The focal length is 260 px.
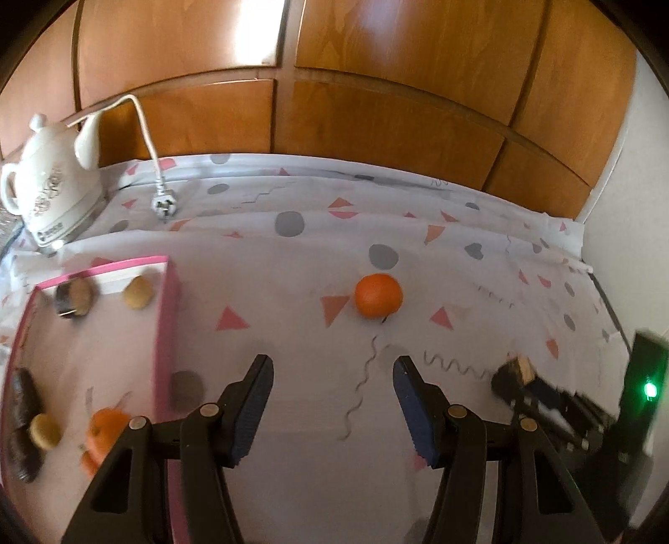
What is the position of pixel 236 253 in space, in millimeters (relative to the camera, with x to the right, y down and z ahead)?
(-89, -35, 226)

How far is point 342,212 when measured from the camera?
0.846 ft

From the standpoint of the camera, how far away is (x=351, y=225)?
10.22 inches

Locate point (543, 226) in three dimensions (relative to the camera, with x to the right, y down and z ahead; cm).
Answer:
(44.9, -13.7, 39.5)

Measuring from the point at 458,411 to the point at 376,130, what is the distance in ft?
1.25

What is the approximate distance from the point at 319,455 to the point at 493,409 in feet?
0.48

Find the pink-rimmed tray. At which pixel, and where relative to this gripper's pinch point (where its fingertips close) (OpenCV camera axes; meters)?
(165, 335), offset (-0.113, -0.004, 0.016)

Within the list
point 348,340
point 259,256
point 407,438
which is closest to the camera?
point 407,438

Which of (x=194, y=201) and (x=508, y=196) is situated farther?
(x=508, y=196)

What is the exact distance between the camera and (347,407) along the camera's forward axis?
0.16 meters

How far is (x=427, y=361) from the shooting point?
0.629 ft

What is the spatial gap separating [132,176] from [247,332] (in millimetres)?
339

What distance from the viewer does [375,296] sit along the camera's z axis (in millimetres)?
190

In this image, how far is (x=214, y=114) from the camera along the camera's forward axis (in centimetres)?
28.0

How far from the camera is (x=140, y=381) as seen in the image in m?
0.13

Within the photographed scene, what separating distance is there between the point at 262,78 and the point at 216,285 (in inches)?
11.52

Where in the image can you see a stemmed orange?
(105, 431)

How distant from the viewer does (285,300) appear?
0.21 m

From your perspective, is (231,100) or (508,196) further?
(508,196)
